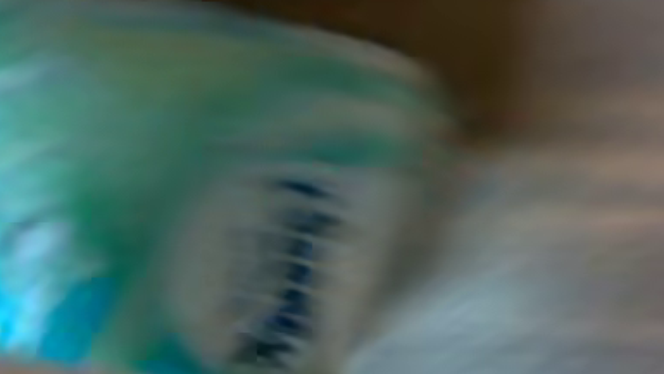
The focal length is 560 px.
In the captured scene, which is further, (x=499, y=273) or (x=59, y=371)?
(x=59, y=371)

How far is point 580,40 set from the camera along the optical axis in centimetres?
7.6

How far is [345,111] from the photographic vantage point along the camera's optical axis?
7.5cm

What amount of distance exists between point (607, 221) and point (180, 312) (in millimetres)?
65

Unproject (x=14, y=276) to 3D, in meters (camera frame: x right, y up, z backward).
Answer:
(-0.041, -0.012, -0.071)

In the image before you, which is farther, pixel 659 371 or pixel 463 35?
pixel 659 371

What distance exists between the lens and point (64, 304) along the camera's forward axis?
7.0cm

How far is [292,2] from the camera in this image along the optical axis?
77 millimetres

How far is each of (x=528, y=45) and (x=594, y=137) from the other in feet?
0.055

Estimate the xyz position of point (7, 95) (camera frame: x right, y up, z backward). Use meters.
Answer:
(-0.041, 0.012, -0.070)

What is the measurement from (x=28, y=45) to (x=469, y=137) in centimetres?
6.2

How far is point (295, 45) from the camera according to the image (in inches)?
2.93

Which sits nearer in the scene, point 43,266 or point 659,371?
point 43,266

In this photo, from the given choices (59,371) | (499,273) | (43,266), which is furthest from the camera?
(59,371)

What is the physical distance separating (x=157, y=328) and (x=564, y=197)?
2.45 inches

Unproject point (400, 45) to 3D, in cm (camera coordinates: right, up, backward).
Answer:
(0.9, 2.0, -7.9)

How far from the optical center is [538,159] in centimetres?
8.4

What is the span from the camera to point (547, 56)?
0.254 ft

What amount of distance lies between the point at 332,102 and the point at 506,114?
1.02 inches

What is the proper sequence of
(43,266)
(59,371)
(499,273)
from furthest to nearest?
(59,371) > (499,273) > (43,266)

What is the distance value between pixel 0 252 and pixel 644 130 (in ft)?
0.293

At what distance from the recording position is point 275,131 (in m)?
0.073

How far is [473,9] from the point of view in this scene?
76 millimetres
